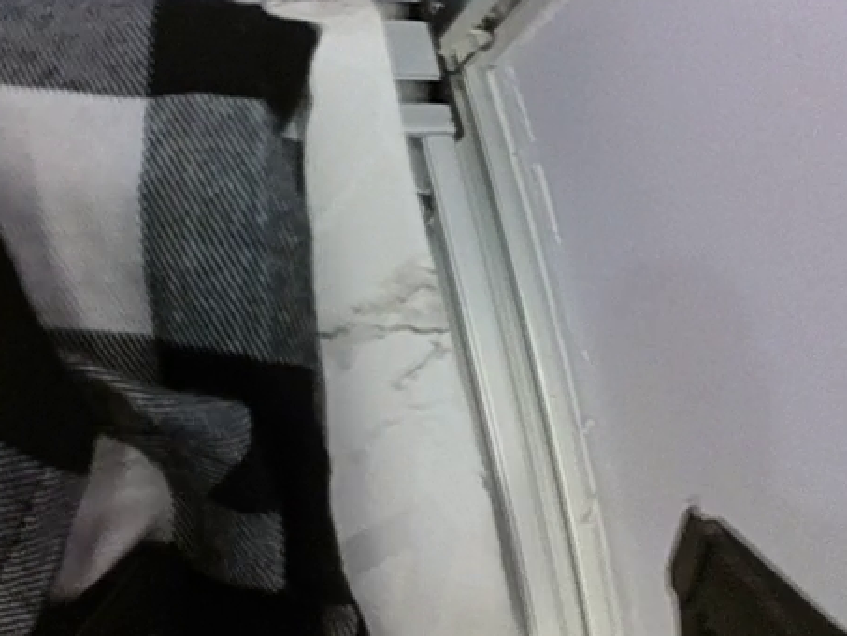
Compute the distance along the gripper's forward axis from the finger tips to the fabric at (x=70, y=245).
0.8 cm.
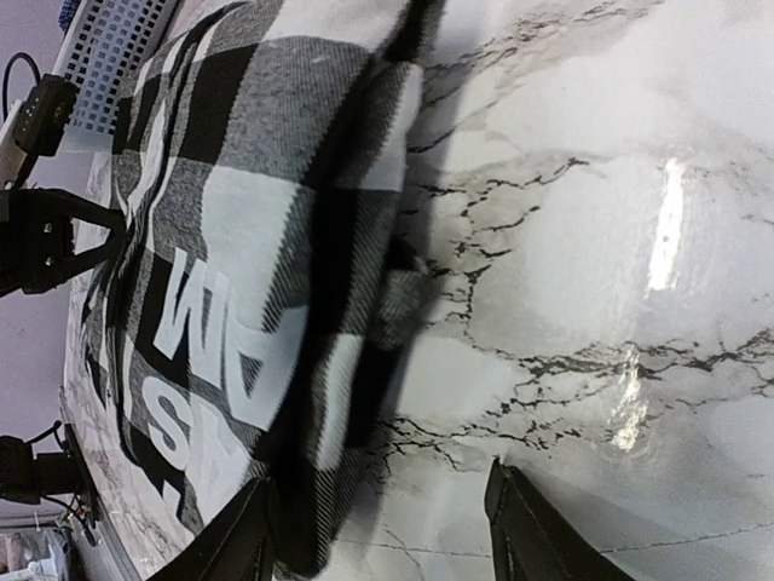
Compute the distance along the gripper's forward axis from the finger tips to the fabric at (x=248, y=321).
1.8 cm.
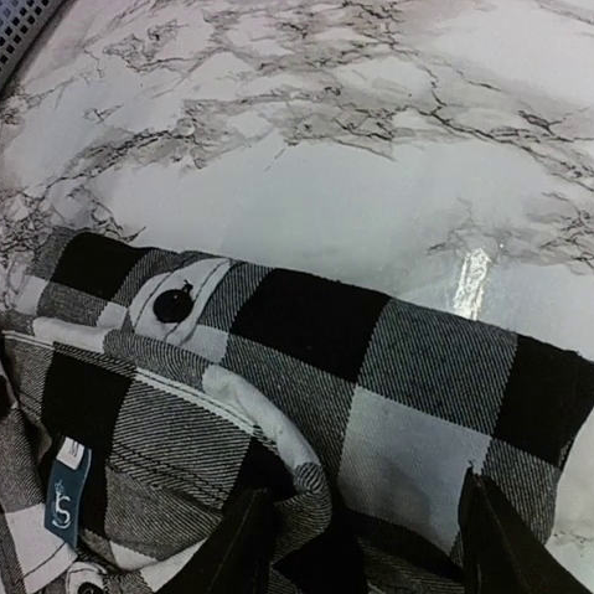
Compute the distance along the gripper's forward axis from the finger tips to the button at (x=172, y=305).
5.3 cm.
